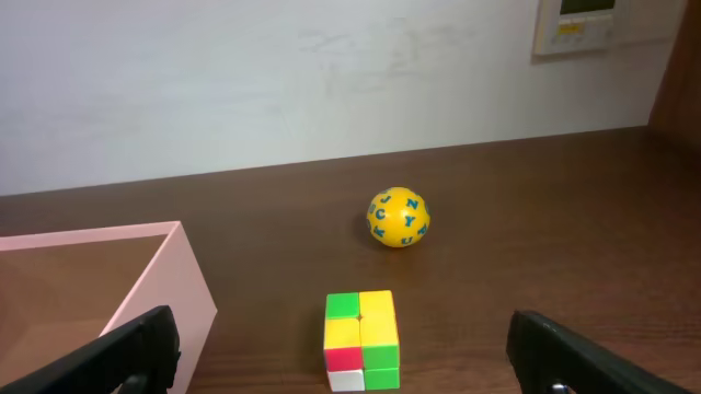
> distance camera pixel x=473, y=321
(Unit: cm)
30
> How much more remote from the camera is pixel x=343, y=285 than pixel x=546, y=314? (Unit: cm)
5
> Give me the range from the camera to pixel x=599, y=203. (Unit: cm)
43
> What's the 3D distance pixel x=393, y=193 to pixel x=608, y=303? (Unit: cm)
21
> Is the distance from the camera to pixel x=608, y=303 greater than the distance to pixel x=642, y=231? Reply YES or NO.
NO
